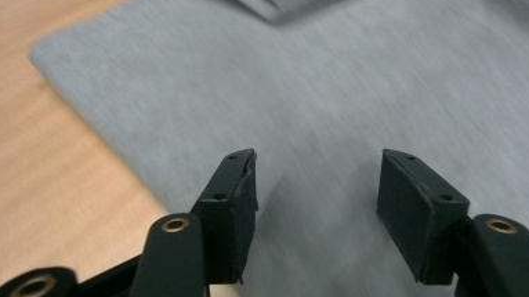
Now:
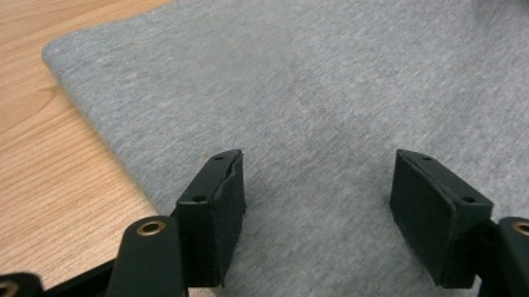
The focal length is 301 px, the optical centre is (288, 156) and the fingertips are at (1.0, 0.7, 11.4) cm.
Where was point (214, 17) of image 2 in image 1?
[174, 14]
